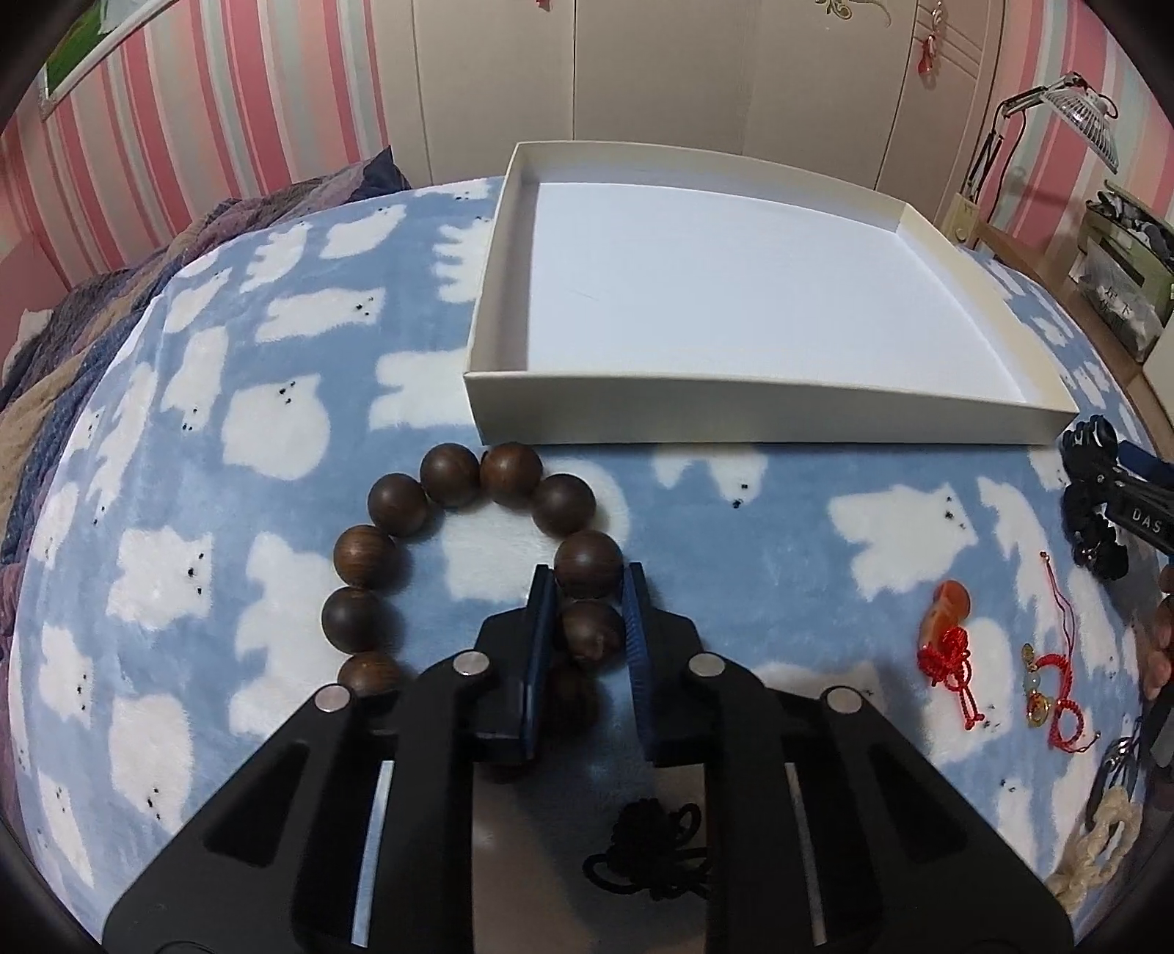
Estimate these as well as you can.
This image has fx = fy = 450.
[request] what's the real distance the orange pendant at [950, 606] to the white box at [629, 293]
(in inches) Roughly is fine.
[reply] ~7 inches
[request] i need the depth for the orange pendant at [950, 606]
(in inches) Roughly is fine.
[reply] ~5 inches
